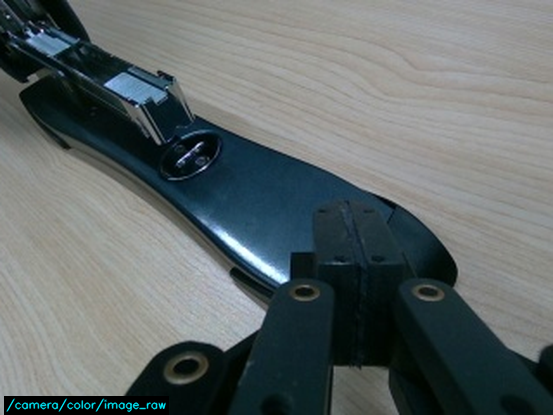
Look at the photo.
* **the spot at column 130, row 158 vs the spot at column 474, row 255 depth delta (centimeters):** 4.6
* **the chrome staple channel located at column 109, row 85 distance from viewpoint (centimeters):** 14.7
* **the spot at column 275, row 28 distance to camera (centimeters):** 24.2
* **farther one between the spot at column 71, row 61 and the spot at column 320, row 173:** spot at column 71, row 61
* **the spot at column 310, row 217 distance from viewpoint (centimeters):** 12.2
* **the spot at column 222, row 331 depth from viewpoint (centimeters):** 12.5
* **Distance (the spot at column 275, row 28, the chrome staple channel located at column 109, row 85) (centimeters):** 13.3
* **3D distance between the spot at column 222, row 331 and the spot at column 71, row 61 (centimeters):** 13.4
